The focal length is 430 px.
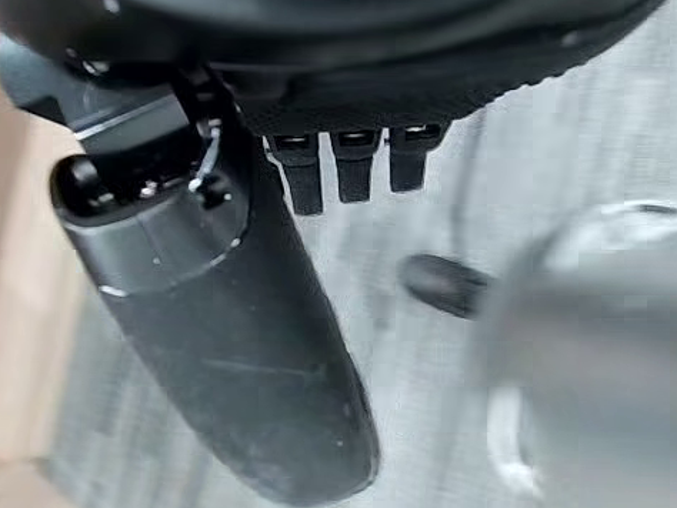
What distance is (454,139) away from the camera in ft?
1.911

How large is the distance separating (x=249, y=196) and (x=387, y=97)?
2.5 cm

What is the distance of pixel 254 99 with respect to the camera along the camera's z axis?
62 millimetres

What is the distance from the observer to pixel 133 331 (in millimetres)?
64

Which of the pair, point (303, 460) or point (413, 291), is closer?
point (303, 460)

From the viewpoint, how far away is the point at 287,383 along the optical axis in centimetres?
7.5

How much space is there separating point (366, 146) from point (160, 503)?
73.5 cm

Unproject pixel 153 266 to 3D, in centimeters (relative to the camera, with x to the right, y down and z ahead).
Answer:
(-2.6, 0.2, 5.8)

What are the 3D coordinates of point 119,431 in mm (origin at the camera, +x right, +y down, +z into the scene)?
(-347, 280, 671)

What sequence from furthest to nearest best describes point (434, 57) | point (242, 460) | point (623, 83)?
point (623, 83), point (242, 460), point (434, 57)

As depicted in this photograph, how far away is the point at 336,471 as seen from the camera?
88mm

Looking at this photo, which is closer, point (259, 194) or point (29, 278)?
point (259, 194)

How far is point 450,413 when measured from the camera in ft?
1.898

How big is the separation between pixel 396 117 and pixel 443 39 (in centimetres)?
2.4

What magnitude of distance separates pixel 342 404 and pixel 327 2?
2.64 inches

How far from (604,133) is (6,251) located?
0.795 meters

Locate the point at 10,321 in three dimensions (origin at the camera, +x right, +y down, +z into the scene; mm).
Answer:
(-457, 94, 574)

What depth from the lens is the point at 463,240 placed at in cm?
58.0

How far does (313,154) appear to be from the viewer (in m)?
0.116

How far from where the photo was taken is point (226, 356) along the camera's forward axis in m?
0.068

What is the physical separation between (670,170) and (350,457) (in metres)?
0.601

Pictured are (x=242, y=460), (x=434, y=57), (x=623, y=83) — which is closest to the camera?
(x=434, y=57)

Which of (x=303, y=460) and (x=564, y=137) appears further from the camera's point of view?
(x=564, y=137)
